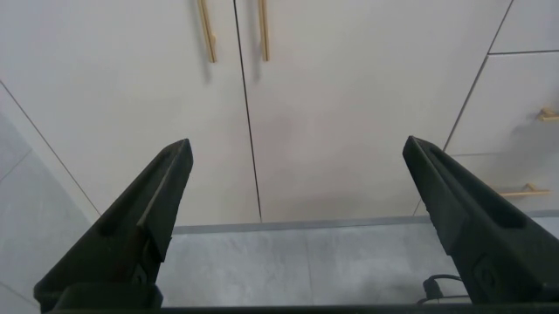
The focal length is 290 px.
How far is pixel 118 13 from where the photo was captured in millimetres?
392

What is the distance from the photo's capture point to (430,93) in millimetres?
494

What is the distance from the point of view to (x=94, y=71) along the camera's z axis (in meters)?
0.448

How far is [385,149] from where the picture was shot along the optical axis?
0.578 m

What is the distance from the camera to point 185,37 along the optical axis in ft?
1.363

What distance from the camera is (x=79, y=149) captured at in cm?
55.6

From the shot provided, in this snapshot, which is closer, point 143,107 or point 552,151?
point 143,107

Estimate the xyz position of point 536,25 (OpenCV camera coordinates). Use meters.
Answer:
(0.393, -0.208, 0.422)

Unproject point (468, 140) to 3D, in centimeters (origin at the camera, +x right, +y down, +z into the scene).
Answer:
(39.0, -4.5, 57.0)

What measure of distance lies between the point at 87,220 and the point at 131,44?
19.83 inches

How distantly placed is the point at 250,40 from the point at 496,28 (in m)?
0.373

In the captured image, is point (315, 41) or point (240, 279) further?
point (240, 279)

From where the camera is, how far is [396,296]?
694 mm

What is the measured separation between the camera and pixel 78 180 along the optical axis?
24.32 inches

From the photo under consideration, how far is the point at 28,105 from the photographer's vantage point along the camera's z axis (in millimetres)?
489

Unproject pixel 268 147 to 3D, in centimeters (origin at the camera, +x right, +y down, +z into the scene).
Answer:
(-1.7, -3.0, 56.6)

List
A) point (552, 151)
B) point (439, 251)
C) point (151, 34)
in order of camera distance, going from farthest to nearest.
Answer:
point (439, 251) > point (552, 151) > point (151, 34)

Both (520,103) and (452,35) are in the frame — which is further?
(520,103)

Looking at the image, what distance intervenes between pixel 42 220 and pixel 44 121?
0.211 m

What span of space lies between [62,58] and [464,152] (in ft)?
2.479

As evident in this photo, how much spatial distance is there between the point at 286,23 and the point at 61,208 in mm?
619

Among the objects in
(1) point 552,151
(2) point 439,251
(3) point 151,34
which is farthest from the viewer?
(2) point 439,251

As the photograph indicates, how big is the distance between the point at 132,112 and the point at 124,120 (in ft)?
0.082
